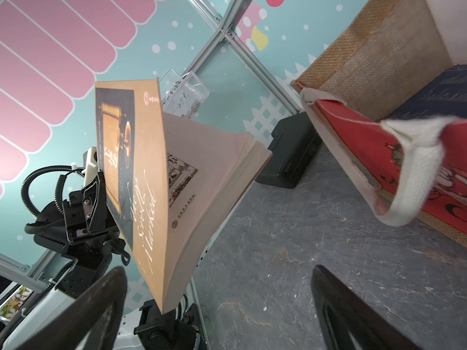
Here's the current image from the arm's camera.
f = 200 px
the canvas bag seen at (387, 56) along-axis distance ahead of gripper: 23.0 cm
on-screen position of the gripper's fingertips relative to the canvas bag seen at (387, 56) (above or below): below
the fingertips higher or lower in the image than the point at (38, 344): higher
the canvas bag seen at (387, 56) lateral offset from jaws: right 21.6 cm
